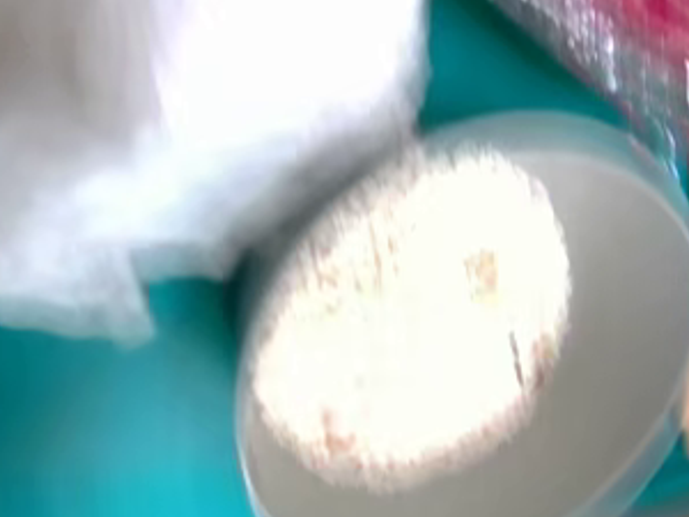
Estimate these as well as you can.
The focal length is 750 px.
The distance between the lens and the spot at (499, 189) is 19.6 cm.
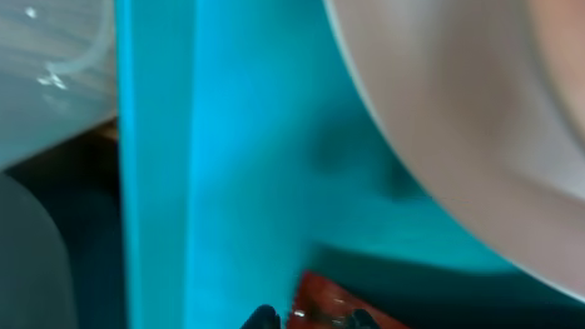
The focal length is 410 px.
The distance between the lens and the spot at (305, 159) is 12.3 cm.
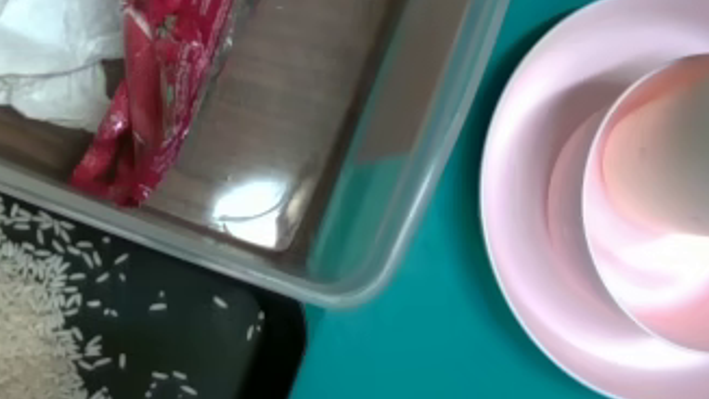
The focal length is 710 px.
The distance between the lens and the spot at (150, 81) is 23.4 cm.
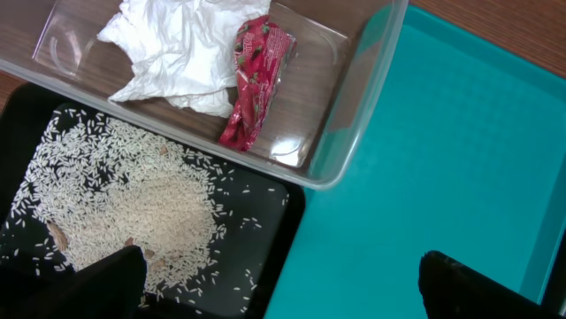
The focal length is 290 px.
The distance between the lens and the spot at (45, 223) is 27.6 cm.
